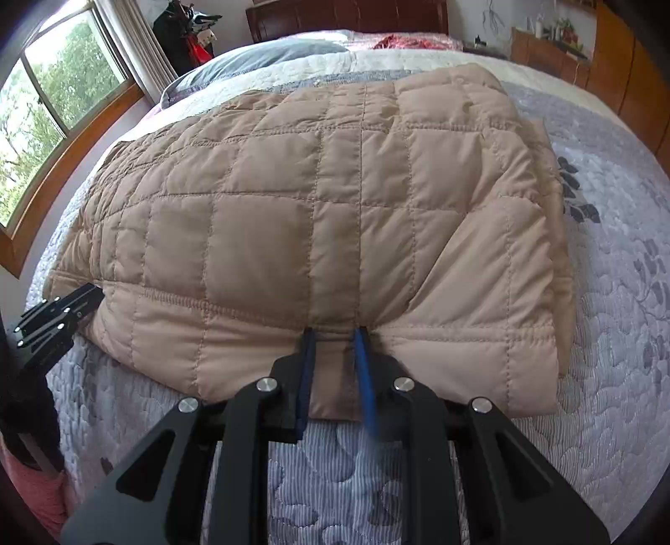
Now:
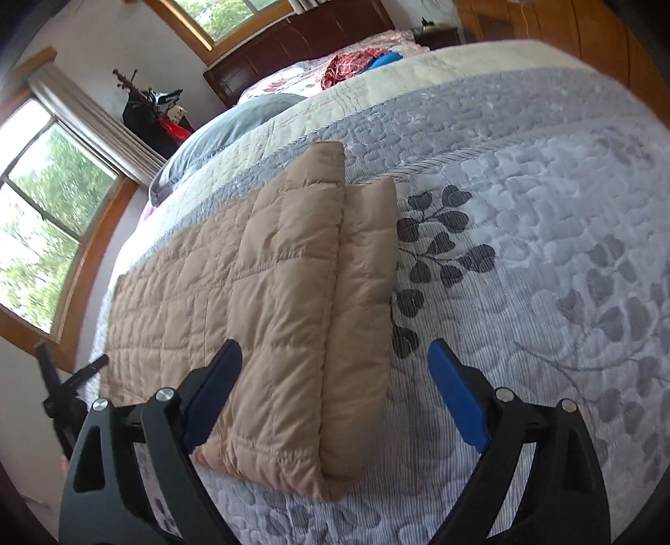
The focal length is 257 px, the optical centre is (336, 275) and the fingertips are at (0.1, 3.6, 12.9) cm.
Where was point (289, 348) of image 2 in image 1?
[526, 200]
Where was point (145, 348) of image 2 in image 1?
[170, 196]
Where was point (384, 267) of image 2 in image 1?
[559, 178]
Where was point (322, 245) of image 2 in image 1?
[525, 136]
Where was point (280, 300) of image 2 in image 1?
[511, 160]
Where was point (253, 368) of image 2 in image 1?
[476, 222]
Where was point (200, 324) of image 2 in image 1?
[347, 164]
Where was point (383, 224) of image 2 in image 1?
[550, 148]
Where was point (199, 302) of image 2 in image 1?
[337, 138]
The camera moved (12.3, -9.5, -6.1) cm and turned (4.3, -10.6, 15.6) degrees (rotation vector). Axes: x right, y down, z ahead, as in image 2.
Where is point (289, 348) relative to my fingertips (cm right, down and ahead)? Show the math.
In image 1: (526, 200)
Lens distortion: too large to triangulate
Estimated depth ~ 13.6 cm
Right of the camera ~ -2.6 cm
Down from the camera ~ 4.0 cm
Offset = (right, down, depth) - fingertips = (-2.6, 4.0, 13.6) - (0.1, 3.6, 12.9) = (-2.7, 0.4, 0.7) cm
Would closing now pinch that exact spot? maybe
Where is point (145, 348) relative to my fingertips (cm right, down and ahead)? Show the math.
In image 1: (170, 196)
Lens distortion: too large to triangulate
Estimated depth ~ 22.4 cm
Right of the camera ~ -21.8 cm
Down from the camera ~ 8.4 cm
Offset = (right, down, depth) - fingertips = (-21.8, 8.4, 22.4) - (0.1, 3.6, 12.9) = (-21.9, 4.8, 9.5) cm
Would closing now pinch that exact spot? no
